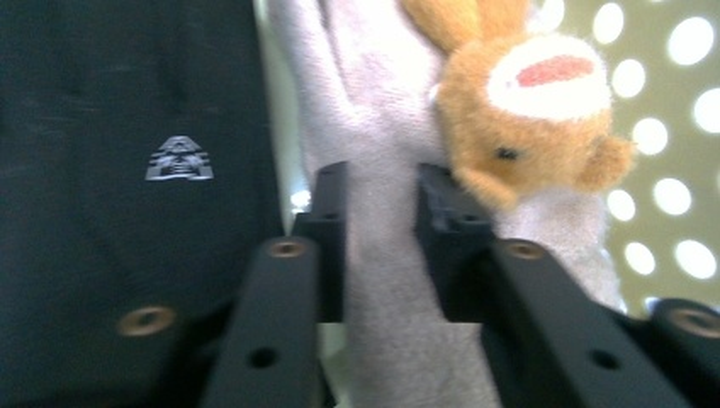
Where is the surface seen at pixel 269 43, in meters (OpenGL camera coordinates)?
(-0.033, 0.059, -0.135)

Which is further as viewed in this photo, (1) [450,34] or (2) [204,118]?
(2) [204,118]

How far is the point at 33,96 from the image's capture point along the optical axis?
10.0 centimetres

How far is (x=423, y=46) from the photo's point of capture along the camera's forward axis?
91 mm

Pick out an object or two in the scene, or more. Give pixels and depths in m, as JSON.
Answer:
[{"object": "dark garment", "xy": [128, 128], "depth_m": 0.102}, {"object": "orange plush toy", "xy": [532, 119], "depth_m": 0.076}, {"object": "grey cloth", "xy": [374, 153], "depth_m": 0.091}]

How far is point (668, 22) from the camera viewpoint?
0.256 ft

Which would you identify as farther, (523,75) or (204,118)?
(204,118)

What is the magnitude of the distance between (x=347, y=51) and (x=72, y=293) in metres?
0.093

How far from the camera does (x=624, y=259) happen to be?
96mm

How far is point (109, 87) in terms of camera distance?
4.05 inches

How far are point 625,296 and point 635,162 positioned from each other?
0.035 m

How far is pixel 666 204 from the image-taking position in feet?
0.286

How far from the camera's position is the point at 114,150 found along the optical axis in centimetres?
10.0

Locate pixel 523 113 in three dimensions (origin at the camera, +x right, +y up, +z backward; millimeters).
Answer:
(34, 19, -77)

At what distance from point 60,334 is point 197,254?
3.6 centimetres

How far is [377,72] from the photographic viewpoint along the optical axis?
91 millimetres

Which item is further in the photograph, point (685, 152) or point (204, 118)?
point (204, 118)

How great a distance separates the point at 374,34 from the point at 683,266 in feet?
0.307
